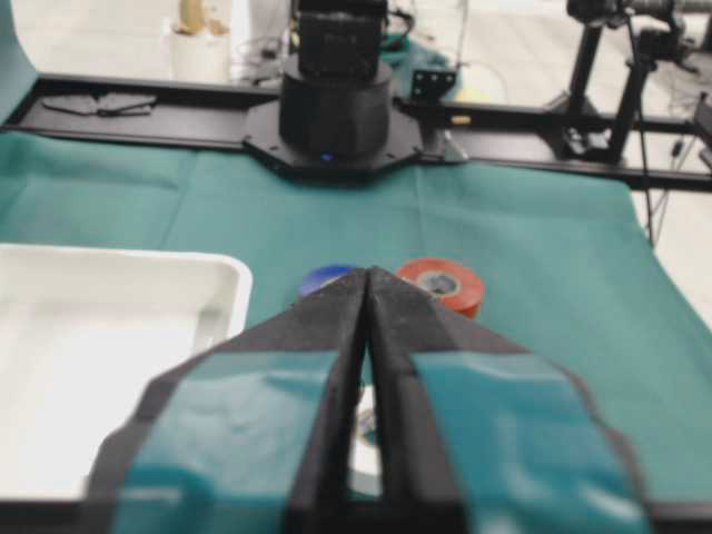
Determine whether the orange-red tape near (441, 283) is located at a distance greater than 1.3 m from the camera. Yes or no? No
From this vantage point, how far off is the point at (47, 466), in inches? That's 16.7 in.
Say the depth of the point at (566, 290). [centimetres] The point at (566, 290) sits about 63.3 cm away.
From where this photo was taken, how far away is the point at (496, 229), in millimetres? Around 717 mm.
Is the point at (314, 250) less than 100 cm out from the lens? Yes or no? Yes
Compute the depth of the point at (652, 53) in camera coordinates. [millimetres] 796 mm from the camera.
